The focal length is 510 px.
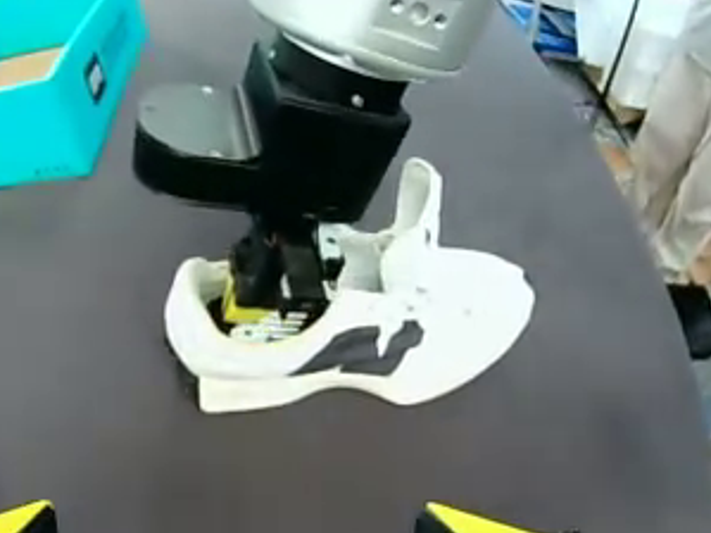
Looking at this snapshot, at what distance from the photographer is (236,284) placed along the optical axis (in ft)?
0.954

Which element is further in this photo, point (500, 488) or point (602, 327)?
point (602, 327)

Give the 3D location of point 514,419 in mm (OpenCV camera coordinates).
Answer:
(136, 120, 389)

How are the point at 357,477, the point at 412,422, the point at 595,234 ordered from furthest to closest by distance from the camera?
the point at 595,234 > the point at 412,422 > the point at 357,477

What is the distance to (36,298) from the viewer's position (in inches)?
16.09

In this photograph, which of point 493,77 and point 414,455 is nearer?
point 414,455

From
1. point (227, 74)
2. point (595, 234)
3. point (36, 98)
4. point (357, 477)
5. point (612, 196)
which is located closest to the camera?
point (357, 477)

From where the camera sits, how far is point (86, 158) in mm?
497

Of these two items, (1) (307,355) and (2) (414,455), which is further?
(2) (414,455)

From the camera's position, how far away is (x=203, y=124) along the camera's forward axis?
8.32 inches

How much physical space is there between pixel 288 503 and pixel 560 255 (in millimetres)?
360

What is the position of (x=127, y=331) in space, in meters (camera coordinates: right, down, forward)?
(-0.195, 0.055, 0.399)

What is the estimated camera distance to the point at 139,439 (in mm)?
344

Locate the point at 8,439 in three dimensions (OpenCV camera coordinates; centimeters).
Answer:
(-28.2, 14.0, 32.4)

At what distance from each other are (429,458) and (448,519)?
28.3cm

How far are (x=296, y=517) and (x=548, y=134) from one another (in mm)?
554

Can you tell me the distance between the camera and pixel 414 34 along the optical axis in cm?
16.7

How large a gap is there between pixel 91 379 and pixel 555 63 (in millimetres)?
2566

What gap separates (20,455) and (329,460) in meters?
0.252

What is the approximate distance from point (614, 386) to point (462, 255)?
7.74 inches

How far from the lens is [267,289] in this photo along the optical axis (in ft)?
0.896

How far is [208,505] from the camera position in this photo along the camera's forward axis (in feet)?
1.056

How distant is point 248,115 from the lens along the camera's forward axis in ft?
0.718
